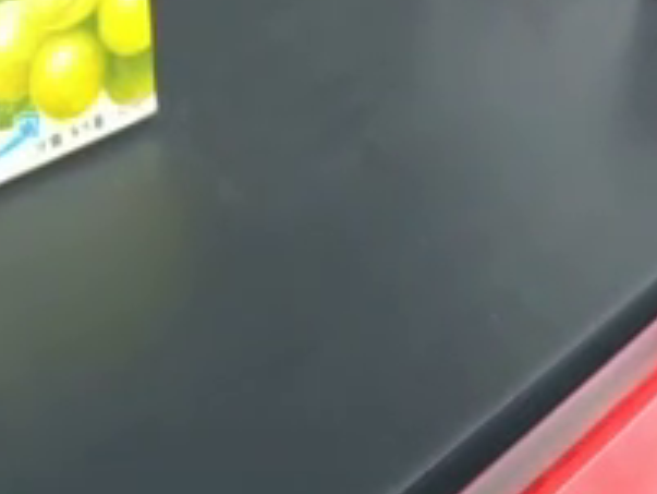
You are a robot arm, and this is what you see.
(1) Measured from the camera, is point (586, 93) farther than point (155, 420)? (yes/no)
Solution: yes
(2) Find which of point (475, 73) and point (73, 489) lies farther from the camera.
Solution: point (475, 73)
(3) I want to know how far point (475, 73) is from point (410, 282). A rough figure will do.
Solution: 8 cm
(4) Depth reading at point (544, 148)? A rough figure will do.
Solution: 24 cm
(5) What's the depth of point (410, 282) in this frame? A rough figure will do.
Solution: 20 cm
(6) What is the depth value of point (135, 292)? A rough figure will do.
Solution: 20 cm
